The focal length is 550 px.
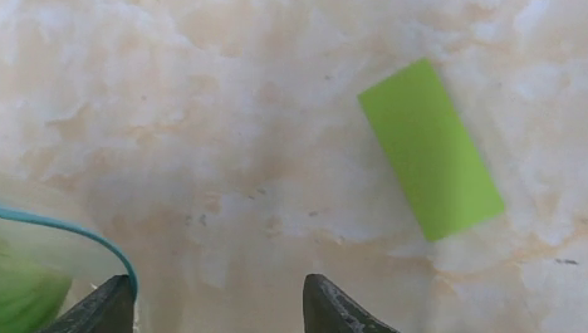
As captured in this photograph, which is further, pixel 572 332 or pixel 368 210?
pixel 368 210

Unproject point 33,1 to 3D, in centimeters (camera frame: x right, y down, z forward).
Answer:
(-13.1, -8.3, 26.6)

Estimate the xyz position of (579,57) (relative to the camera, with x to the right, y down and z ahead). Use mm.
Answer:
(88, -33, 181)

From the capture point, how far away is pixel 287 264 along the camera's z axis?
0.670ft

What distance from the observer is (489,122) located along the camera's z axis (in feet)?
0.615

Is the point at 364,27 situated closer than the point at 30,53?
Yes

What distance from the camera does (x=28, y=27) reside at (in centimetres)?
26.5

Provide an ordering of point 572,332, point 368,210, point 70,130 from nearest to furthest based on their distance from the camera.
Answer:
point 572,332, point 368,210, point 70,130

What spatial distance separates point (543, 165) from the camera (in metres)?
0.180

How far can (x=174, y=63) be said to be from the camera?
0.232m

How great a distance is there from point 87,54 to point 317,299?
181mm

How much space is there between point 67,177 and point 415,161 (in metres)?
0.160

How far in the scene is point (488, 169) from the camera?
0.185 meters

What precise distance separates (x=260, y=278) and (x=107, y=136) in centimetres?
9.7

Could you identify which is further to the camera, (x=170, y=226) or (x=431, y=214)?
(x=170, y=226)

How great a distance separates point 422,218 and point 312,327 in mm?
62

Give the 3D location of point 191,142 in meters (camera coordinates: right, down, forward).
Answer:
(-0.043, -0.010, 0.225)

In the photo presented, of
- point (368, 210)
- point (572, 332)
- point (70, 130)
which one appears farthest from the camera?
point (70, 130)

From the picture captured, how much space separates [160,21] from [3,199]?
0.120 metres

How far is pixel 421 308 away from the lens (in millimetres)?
186

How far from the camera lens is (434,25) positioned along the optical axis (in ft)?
0.647

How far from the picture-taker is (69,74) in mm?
252

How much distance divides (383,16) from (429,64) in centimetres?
3.4
